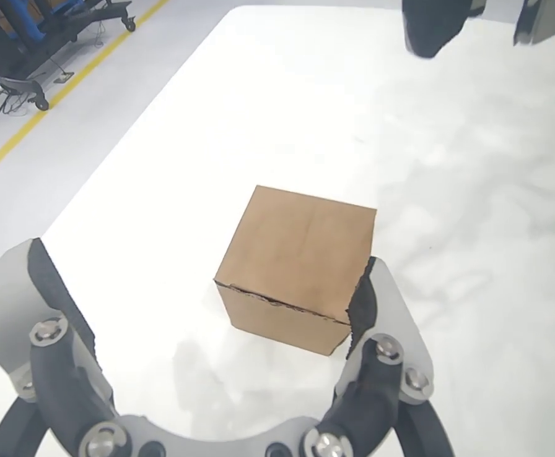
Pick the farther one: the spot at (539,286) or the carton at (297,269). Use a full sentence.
Of the spot at (539,286) and the carton at (297,269), the one sitting further away is the spot at (539,286).
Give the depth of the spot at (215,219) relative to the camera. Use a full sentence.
Judging by eye, the spot at (215,219) is 29.2cm from the camera.
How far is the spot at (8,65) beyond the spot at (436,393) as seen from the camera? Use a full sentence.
The distance from the camera to the spot at (8,65) exceeds that to the spot at (436,393) by 139.7cm.
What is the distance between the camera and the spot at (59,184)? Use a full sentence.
Seen from the camera, the spot at (59,184) lies at a depth of 124.1cm.
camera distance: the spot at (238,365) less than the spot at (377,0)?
yes
